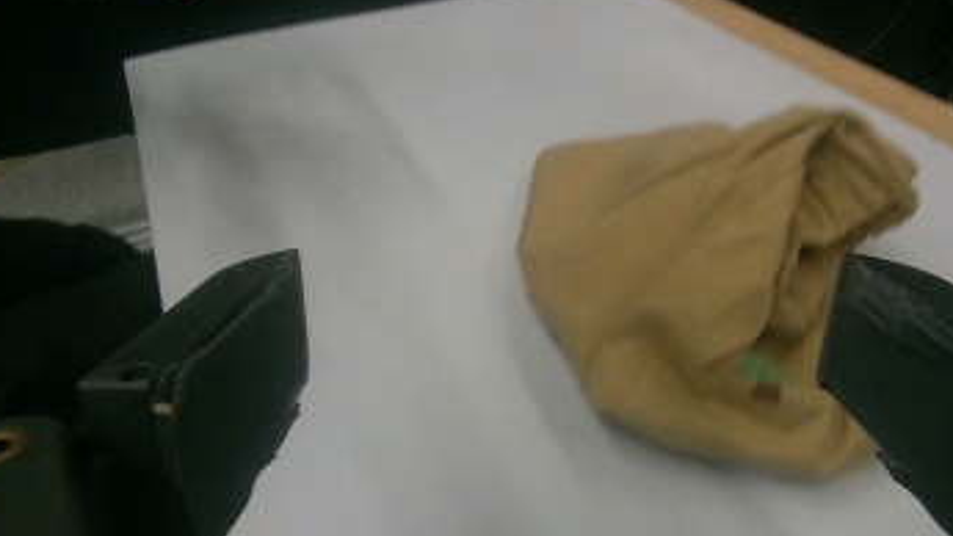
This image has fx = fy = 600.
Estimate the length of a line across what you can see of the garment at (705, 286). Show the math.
Actual size ≈ 13.3 cm
Endpoints: (678, 447), (733, 129)
Size in pixels = √((733 − 678)² + (447 − 129)²) = 323 px
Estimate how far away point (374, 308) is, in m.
0.303
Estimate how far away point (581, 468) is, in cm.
23.9
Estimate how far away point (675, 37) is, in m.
0.547
